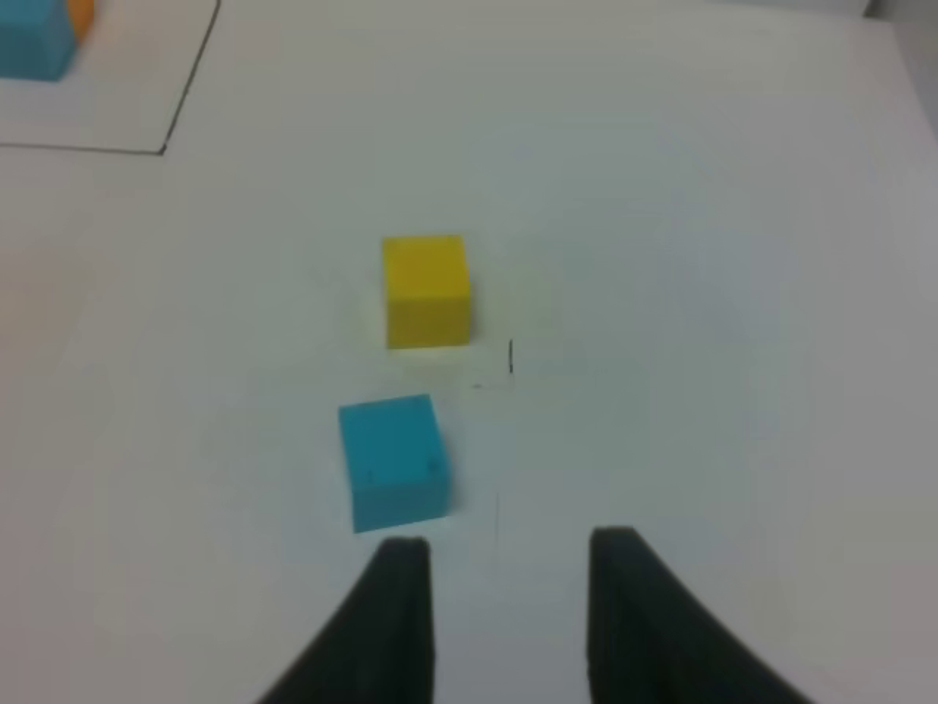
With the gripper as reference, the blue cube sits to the left.
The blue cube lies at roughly 36.4 cm from the camera.
